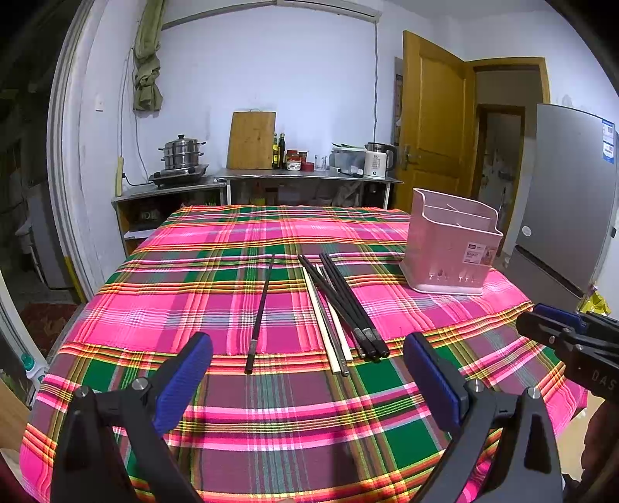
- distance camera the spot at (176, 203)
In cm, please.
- Around 129.5 centimetres
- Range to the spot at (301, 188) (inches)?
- Around 65.0 inches
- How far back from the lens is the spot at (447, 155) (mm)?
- Around 1498 millimetres
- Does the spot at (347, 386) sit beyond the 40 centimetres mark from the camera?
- No
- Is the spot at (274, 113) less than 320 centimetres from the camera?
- Yes
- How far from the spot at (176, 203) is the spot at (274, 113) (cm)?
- Around 90.9 centimetres
